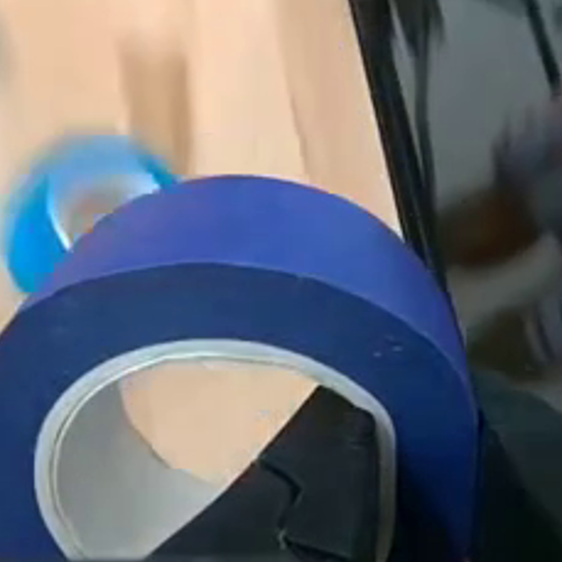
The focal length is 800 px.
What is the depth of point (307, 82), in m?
0.385
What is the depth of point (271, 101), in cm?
36.6
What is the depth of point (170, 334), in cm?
8.7
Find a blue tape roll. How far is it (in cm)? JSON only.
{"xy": [96, 163], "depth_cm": 27.4}
